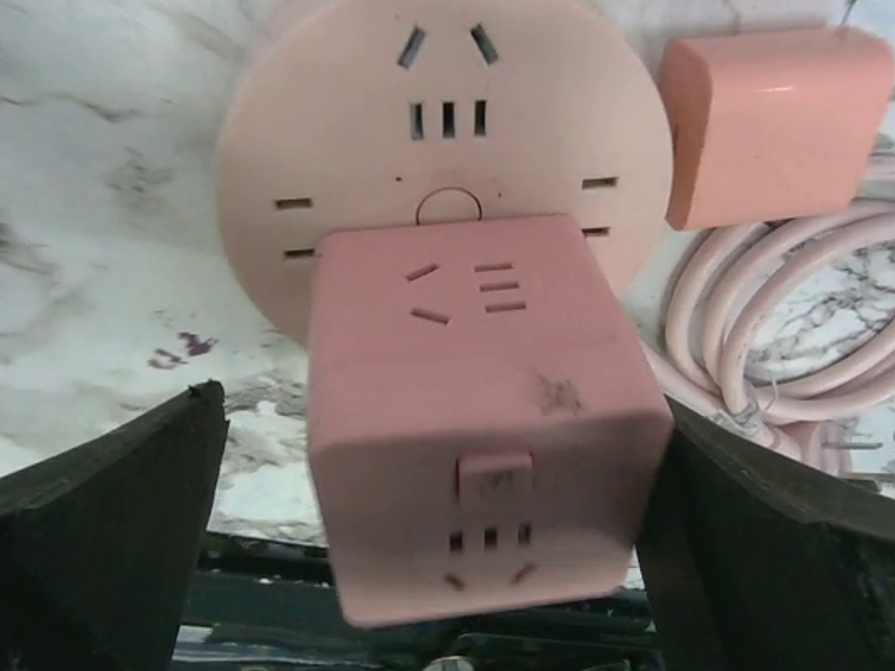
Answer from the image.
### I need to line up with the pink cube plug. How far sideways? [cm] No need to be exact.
The horizontal offset in the image from the tool tip to the pink cube plug is 1 cm right.

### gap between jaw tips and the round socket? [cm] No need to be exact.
The distance separating the round socket from the fingertips is 6 cm.

